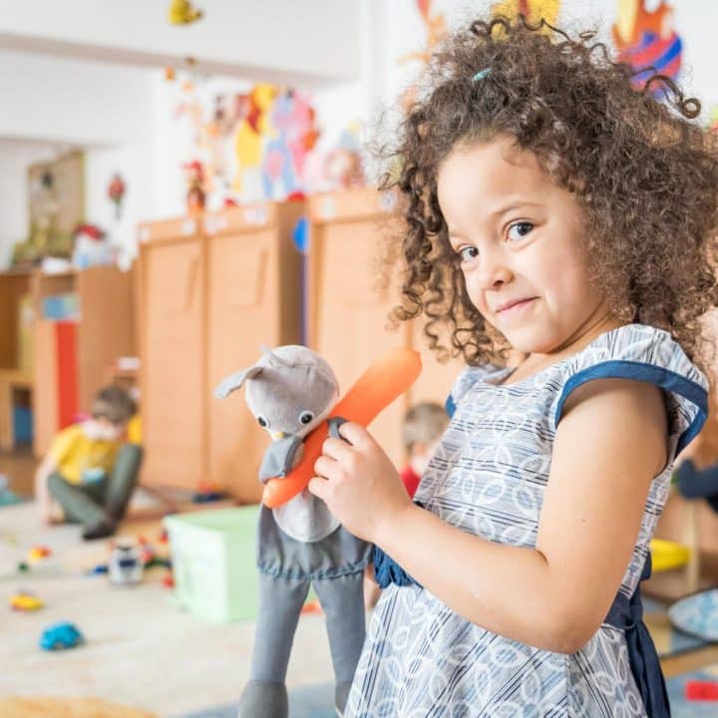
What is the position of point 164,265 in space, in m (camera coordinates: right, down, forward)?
(-0.75, -0.36, 3.76)

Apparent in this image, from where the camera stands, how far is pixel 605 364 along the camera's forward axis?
598 mm

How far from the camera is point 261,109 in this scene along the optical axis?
4270mm

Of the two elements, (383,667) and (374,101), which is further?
(374,101)

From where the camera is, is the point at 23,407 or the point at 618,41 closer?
the point at 618,41

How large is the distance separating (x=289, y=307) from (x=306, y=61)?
897 millimetres

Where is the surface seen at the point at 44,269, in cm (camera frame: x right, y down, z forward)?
(-171, -48, 529)

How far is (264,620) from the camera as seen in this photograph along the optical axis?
2.65ft

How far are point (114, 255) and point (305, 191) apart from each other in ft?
5.73

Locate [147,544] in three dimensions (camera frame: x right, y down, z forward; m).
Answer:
(-0.59, 0.52, 2.72)

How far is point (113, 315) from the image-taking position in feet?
15.9

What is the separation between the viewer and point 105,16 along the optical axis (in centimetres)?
304

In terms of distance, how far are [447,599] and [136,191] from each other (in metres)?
4.93

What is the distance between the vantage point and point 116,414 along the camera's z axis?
10.7ft

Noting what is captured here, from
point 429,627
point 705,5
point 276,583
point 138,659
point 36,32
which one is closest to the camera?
point 429,627

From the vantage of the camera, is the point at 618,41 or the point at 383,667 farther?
the point at 618,41

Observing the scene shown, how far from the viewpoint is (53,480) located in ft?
10.3

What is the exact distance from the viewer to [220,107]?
4.59m

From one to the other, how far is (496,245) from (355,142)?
9.71 feet

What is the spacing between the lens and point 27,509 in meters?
3.54

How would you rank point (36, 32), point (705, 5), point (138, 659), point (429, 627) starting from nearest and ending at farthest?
point (429, 627) < point (138, 659) < point (705, 5) < point (36, 32)

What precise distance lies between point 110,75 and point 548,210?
4920 millimetres

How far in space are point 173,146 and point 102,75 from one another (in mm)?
557
